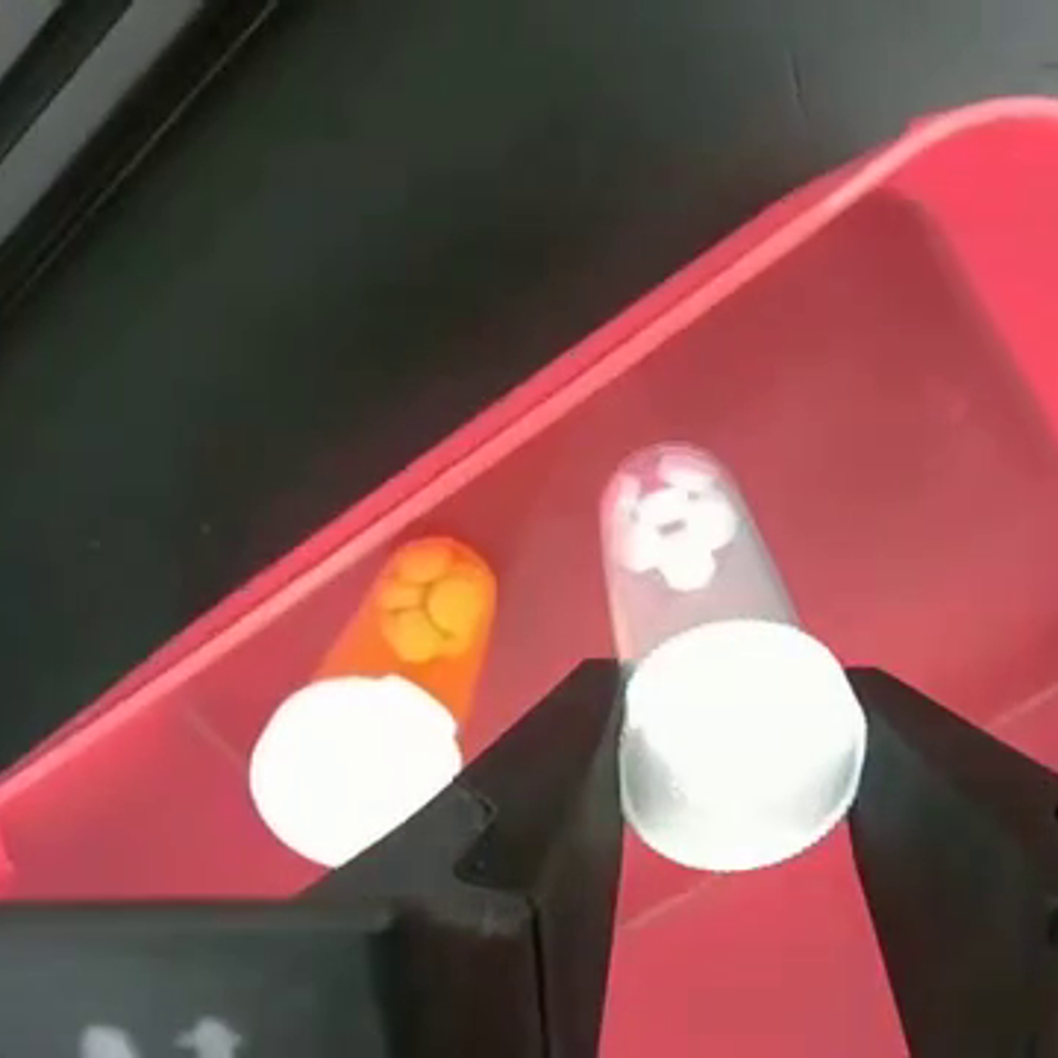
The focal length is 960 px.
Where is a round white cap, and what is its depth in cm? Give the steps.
Pixel: (357, 759)
Endpoints: (267, 825), (425, 694)
Size in pixels = sqrt((425 - 267)**2 + (825 - 694)**2) = 205 px
Actual size ~ 2.7 cm
Depth = focal length * actual size / size in pixels = 960 * 2.7 / 205 = 12.6 cm
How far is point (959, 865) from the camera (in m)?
0.072
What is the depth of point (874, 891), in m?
0.091
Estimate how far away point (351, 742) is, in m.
0.123
